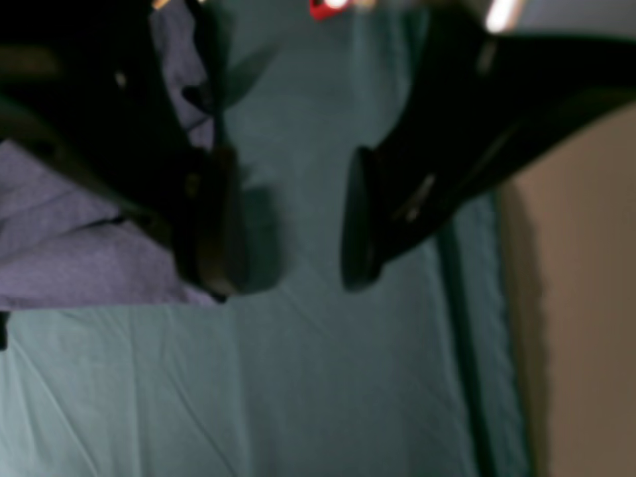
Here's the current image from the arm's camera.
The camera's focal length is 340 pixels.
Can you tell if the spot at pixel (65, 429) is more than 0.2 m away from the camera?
Yep
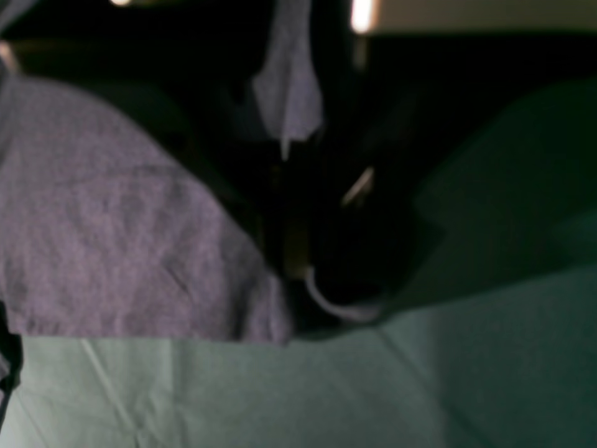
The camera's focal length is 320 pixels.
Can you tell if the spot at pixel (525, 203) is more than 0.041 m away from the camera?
Yep
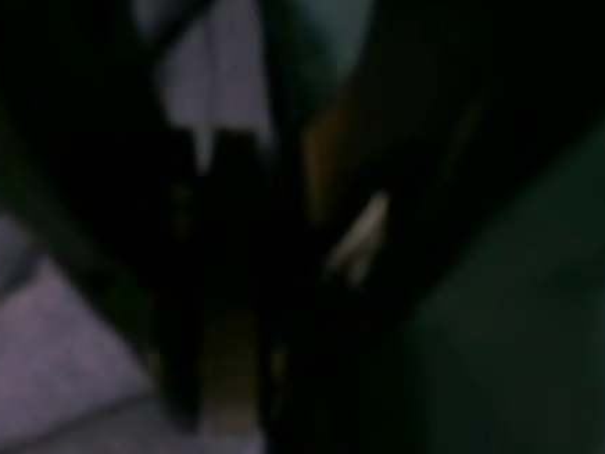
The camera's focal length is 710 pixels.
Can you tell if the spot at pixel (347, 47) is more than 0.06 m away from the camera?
Yep
